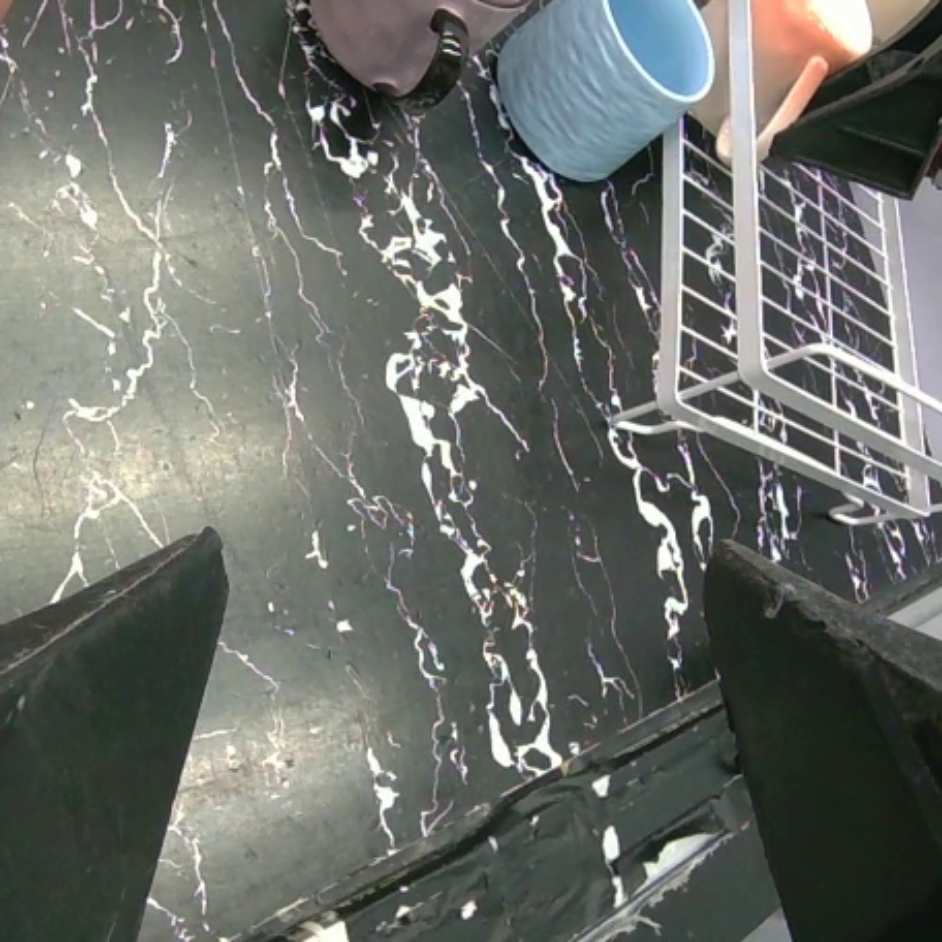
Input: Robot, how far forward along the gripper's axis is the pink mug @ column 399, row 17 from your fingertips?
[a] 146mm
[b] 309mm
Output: [b] 309mm
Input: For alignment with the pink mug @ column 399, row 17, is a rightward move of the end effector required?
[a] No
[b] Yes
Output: [a] No
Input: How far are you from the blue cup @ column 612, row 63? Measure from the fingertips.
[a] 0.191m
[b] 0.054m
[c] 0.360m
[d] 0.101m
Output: [c] 0.360m
